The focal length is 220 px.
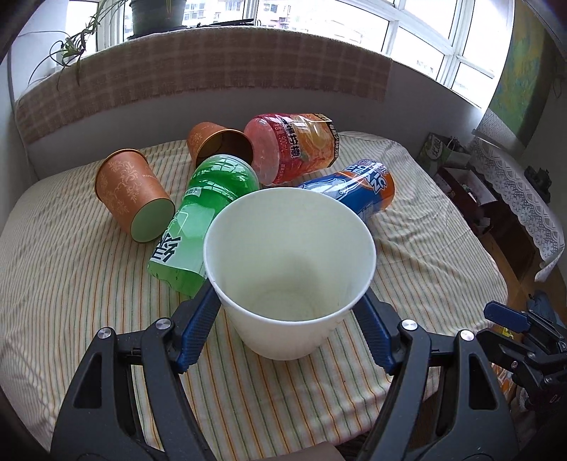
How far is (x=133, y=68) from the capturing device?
25.1 cm

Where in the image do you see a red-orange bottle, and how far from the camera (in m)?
[294,153], 0.214 m

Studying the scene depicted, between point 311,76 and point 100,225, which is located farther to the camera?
point 311,76

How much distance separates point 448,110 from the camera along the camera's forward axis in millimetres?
538

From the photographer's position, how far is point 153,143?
0.378m

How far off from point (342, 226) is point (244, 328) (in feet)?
0.228

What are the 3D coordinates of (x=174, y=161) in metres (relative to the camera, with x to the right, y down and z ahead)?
(-0.157, -0.090, 0.276)

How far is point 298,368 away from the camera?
13.6 cm

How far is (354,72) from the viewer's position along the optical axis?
391 millimetres

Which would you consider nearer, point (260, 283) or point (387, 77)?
point (260, 283)

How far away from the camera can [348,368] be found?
13.8 centimetres

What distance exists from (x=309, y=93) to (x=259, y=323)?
18.60 inches

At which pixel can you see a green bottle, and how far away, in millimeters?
(206,213), 149 millimeters

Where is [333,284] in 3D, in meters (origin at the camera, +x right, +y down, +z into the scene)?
(0.030, 0.036, 0.125)

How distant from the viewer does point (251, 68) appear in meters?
0.339

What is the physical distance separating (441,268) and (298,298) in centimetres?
18.4

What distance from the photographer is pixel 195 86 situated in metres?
0.329

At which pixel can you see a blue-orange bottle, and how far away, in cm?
[358,192], 18.2 cm

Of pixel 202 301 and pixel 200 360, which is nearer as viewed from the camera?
pixel 202 301

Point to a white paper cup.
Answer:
(289,270)

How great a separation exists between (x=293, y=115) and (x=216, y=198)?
5.56 inches
